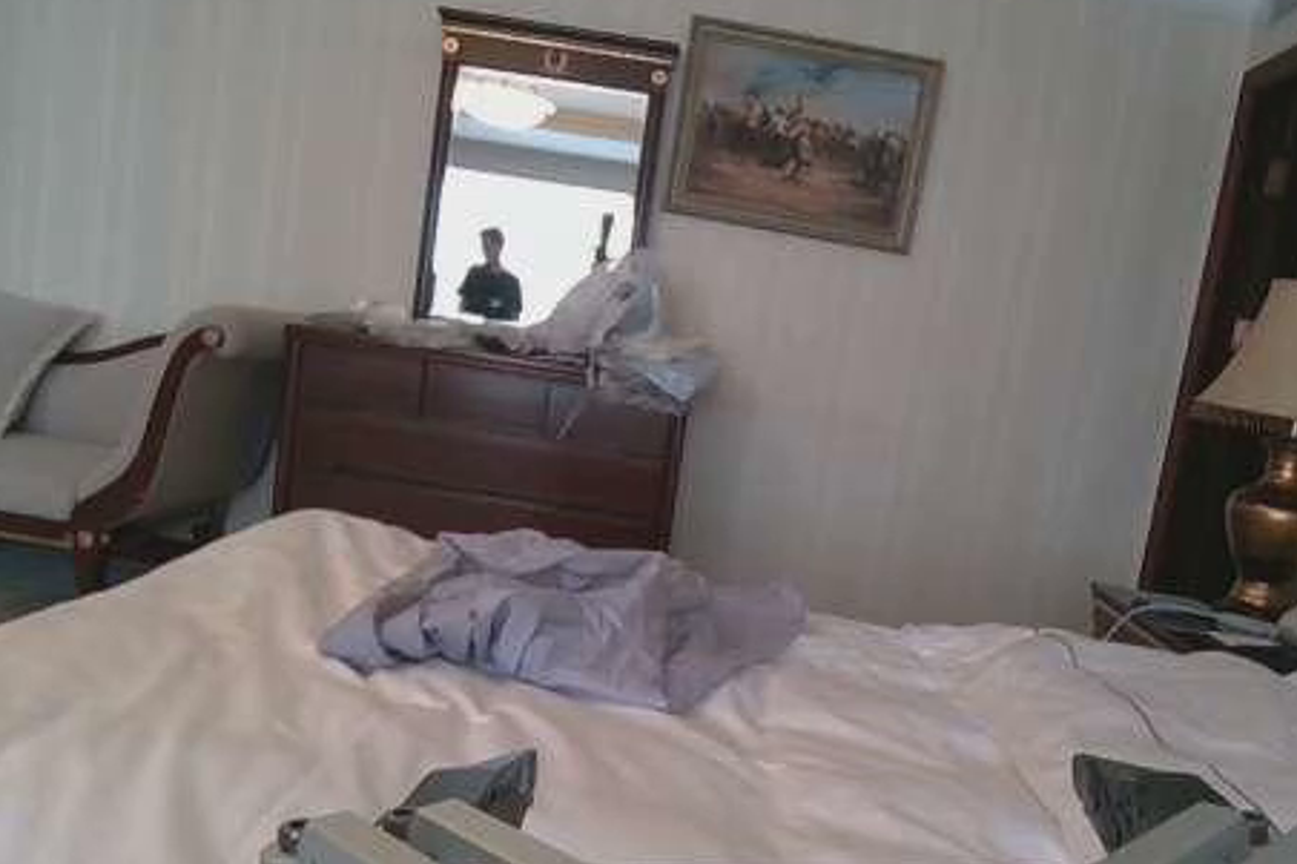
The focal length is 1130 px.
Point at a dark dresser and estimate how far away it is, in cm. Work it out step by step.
Location: (414, 437)
Edges: (284, 417), (676, 472)
Size in the image = sqrt((676 - 284)^2 + (472 - 417)^2) = 396 px
Real size ≈ 112.9 cm
Depth = focal length * real size / size in the image = 1130 * 112.9 / 396 = 322.2 cm
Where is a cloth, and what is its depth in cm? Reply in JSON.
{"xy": [529, 607], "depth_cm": 121.3}
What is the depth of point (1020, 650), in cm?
154.0
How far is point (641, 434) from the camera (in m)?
3.208
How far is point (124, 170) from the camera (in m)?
3.555
